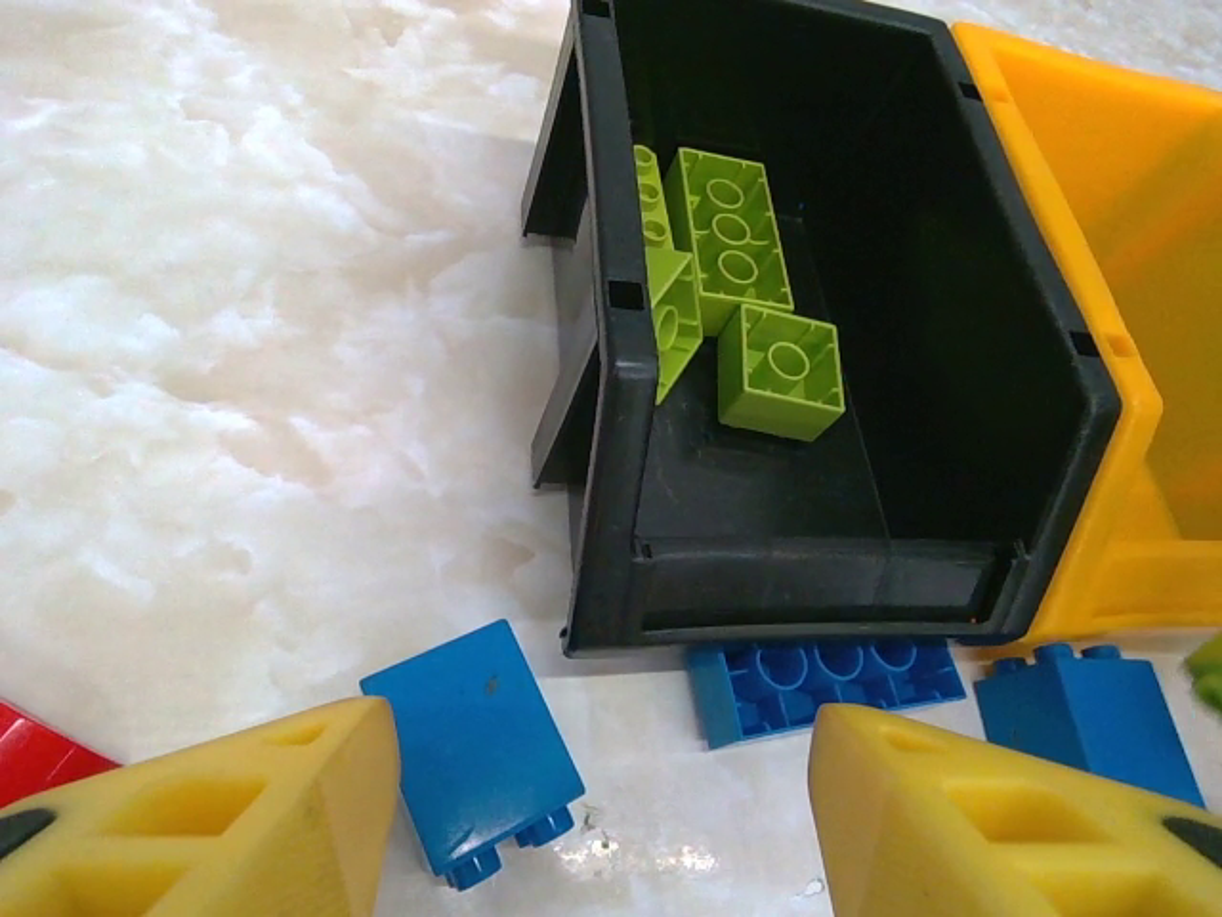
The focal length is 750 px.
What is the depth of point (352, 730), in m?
0.08
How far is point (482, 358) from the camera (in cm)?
22.3
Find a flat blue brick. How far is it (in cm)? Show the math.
Position in the image: (821, 682)
Endpoints: (694, 699), (947, 649)
Size in pixels = sqrt((947 - 694)^2 + (699 - 649)^2) = 258 px
Actual size: about 6.7 cm
Depth = focal length * actual size / size in pixels = 750 * 6.7 / 258 = 19.5 cm
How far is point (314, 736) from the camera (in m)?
0.08
